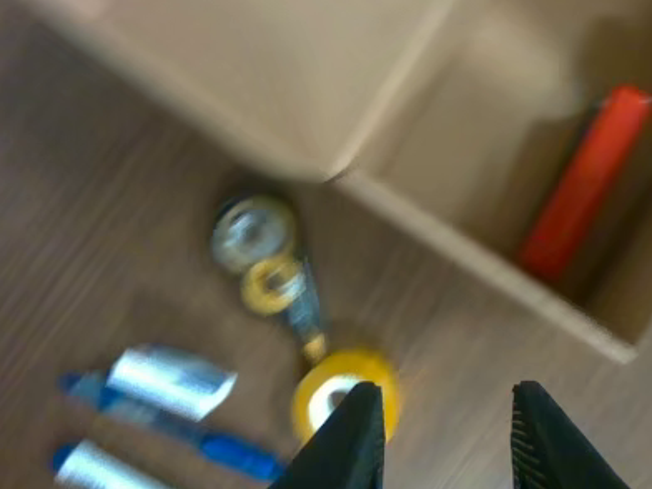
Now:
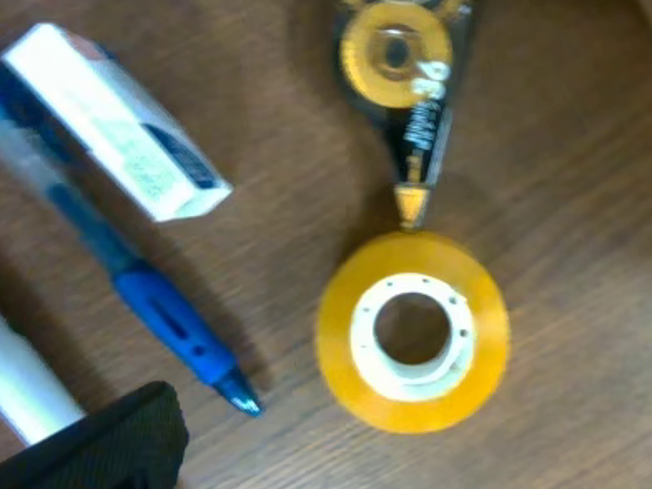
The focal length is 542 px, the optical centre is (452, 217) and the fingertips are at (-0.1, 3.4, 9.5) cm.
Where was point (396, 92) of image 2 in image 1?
[282, 300]
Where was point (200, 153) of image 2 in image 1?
[211, 370]
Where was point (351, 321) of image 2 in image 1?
[309, 418]
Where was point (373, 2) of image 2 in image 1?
[250, 265]
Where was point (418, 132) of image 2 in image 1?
[298, 315]
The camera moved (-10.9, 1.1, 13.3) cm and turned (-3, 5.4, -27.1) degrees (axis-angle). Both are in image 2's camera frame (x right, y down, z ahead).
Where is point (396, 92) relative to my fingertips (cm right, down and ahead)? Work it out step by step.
Match in image 1: (282, 300)
Lens distortion: small
Without the rotation = (282, 300) rotated by (3, -5.4, 27.1) degrees = (213, 173)
Parallax in x = 213 - 396 = -183 px
Pixels from centre = 213 - 452 = -239 px
Depth = (focal length · move right - pixels from centre · move ahead) / parallax = (542 · (-10.9) - (-239) · 13.3) / (-183) = (-5907.8 - (-3178.7)) / (-183) = -2729.1 / (-183) = 14.9 cm
Right of the camera = (x - centre x) · depth / focal length = (396 - 452) · 14.9 / 542 = -1.5 cm
Down from the camera = (y - centre y) · depth / focal length = (92 - 217) · 14.9 / 542 = -3.4 cm
Offset = (right, down, depth) - fingertips = (-1.5, -3.4, 14.9) - (-0.1, 3.4, 9.5) = (-1.4, -6.8, 5.4) cm
Between the fingers? no
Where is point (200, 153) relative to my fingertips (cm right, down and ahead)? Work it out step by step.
Match in image 1: (211, 370)
Lens distortion: small
Without the rotation = (211, 370) rotated by (3, -5.4, 27.1) degrees = (111, 204)
Parallax in x = 111 - 200 = -89 px
Pixels from centre = 111 - 452 = -341 px
Depth = (focal length · move right - pixels from centre · move ahead) / parallax = (542 · (-10.9) - (-341) · 13.3) / (-89) = (-5907.8 - (-4535.3)) / (-89) = -1372.5 / (-89) = 15.4 cm
Right of the camera = (x - centre x) · depth / focal length = (200 - 452) · 15.4 / 542 = -7.2 cm
Down from the camera = (y - centre y) · depth / focal length = (153 - 217) · 15.4 / 542 = -1.8 cm
Offset = (right, down, depth) - fingertips = (-7.2, -1.8, 15.4) - (-0.1, 3.4, 9.5) = (-7.1, -5.2, 5.9) cm
Between the fingers? no
